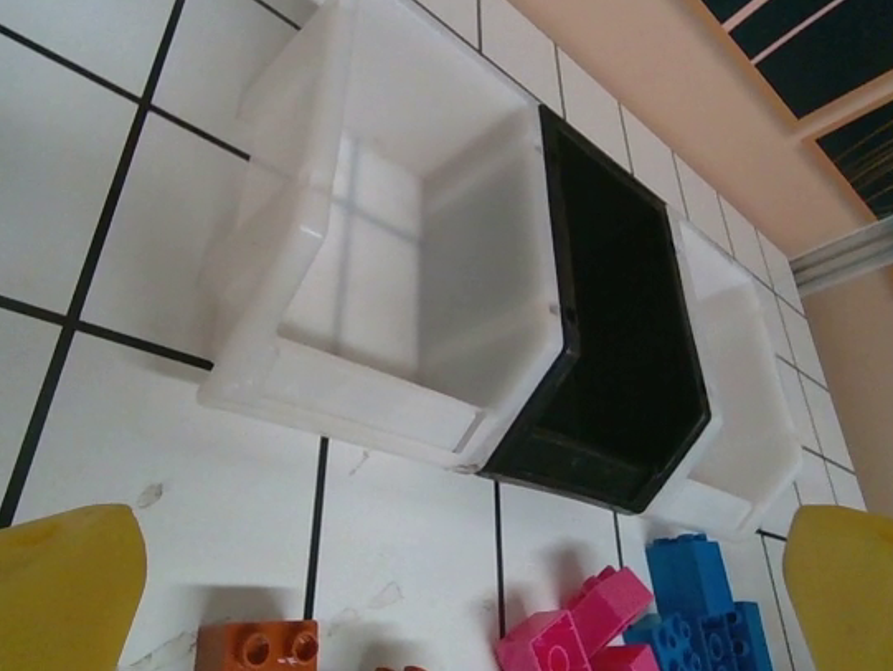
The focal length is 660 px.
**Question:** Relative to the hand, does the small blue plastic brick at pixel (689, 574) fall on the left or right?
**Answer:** right

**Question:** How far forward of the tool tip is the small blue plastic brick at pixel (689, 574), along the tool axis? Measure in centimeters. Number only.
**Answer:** 18.9

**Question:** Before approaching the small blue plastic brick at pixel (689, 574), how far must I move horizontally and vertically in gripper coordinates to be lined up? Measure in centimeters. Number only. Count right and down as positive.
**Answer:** 13.0, 22.8

